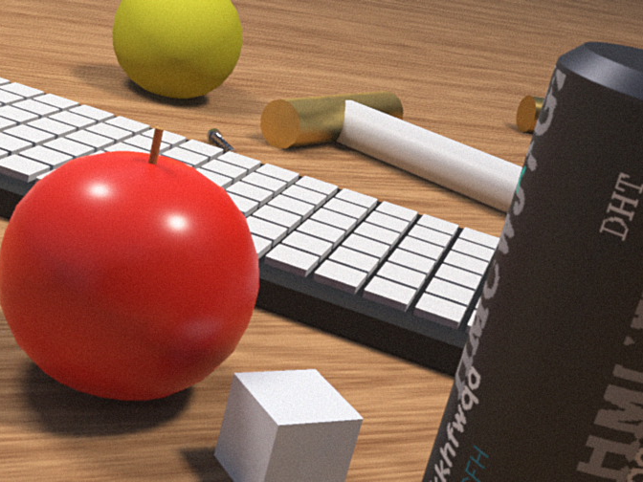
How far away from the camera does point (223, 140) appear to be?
0.572 metres

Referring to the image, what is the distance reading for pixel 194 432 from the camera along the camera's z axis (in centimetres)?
31.0

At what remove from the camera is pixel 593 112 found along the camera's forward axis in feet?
0.682

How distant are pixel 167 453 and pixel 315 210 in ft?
0.640

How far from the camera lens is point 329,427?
0.928 ft

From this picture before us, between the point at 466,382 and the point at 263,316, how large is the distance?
165 millimetres

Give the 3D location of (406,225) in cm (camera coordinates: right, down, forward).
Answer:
(3.6, -0.7, 47.7)

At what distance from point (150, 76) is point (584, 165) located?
17.55 inches

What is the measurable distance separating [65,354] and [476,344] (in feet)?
0.367

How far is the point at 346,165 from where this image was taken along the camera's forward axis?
0.606 metres

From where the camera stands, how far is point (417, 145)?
60.7 cm

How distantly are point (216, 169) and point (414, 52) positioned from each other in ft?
1.874

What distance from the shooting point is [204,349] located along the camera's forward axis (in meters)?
0.295

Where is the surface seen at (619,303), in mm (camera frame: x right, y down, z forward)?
(56, 12, 210)

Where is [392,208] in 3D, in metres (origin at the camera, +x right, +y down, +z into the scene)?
(0.032, -0.015, 0.495)

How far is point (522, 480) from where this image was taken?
22.6 cm

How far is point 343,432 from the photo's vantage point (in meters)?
0.286
